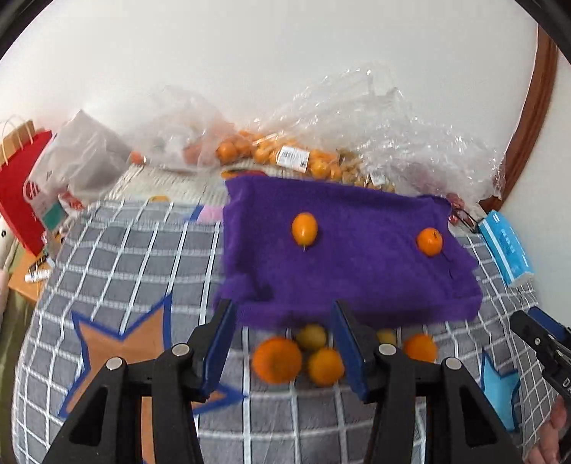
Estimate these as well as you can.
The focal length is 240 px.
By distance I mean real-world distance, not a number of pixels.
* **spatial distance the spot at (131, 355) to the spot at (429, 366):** 0.23 m
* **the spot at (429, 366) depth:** 0.06 m
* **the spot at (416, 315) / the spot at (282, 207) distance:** 0.22 m
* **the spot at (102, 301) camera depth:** 0.19 m
